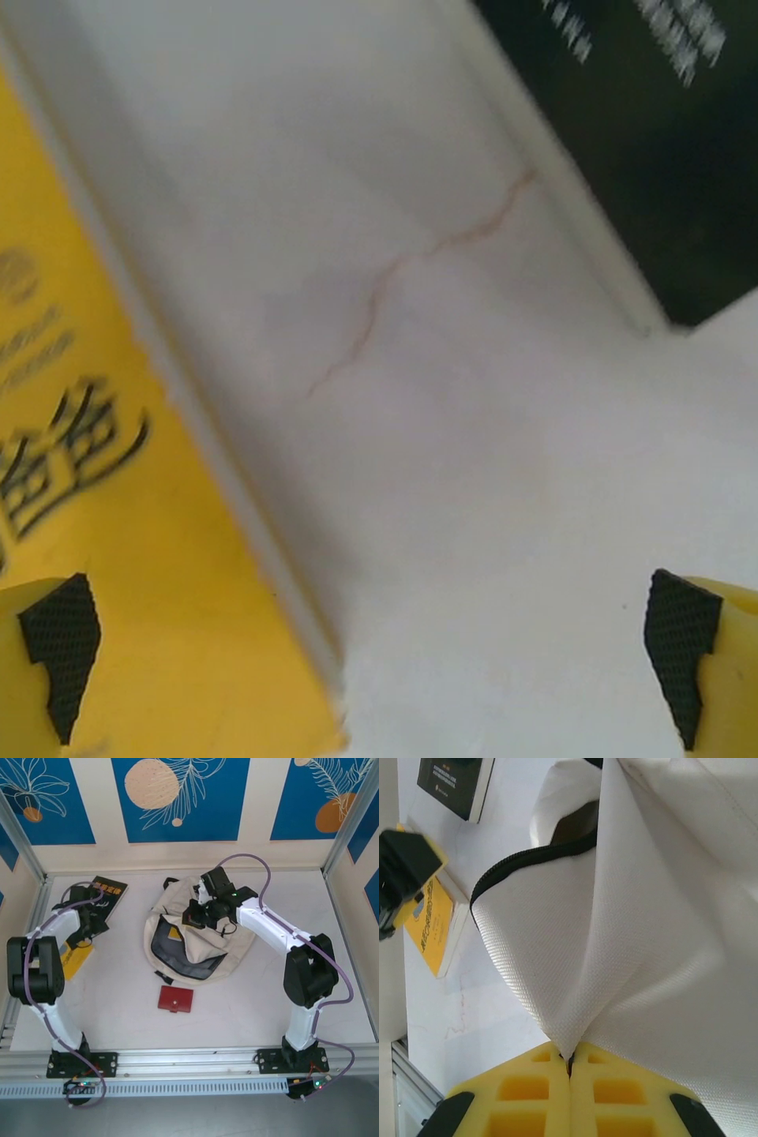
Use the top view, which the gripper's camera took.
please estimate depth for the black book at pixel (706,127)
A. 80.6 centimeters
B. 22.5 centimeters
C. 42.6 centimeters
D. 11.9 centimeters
D
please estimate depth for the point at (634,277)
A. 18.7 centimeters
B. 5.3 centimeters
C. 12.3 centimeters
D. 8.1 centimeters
C
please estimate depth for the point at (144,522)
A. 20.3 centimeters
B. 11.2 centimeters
B
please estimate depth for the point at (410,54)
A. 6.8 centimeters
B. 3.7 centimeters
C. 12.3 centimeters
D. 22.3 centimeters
C
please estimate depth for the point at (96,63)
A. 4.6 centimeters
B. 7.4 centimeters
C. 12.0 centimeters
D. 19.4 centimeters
C
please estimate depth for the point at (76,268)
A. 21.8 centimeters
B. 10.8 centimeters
B
